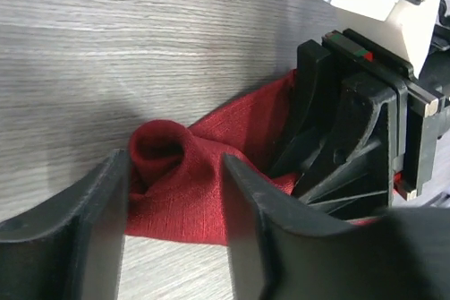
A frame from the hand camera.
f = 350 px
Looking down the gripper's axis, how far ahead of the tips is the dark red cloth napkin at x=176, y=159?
Roughly 1.2 centimetres
